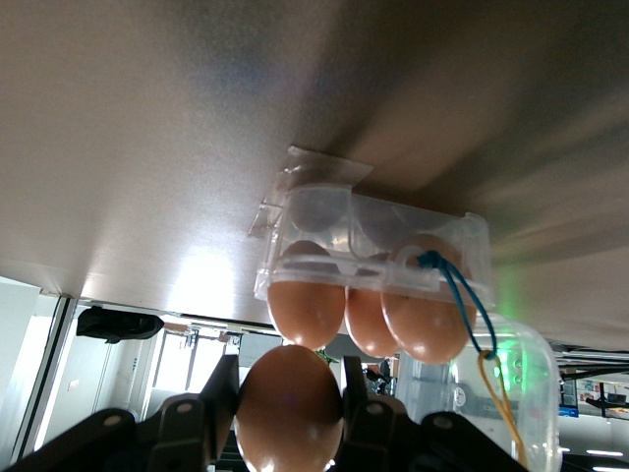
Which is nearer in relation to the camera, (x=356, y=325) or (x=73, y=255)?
(x=356, y=325)

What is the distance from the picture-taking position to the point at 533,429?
15.3cm

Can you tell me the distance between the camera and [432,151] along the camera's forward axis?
11.6 centimetres

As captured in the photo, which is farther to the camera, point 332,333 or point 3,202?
point 3,202

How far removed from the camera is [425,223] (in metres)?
0.154

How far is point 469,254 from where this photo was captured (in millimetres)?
156

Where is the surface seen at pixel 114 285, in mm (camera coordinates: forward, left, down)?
(665, 356, 85)

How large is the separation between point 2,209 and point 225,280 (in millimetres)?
221

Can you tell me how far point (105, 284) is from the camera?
0.666m

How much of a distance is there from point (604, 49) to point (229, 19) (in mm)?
75

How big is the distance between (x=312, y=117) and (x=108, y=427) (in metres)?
0.103

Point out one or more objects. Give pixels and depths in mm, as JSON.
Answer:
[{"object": "egg", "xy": [287, 408], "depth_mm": 132}, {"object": "tray", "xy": [285, 206], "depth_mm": 159}]

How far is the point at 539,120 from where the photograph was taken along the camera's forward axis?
96mm

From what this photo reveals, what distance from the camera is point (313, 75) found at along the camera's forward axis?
0.091m

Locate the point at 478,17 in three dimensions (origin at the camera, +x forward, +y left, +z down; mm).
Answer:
(70, -30, -41)

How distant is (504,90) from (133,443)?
0.438 feet

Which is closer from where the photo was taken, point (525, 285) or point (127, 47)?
point (127, 47)

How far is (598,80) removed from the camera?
8.1cm
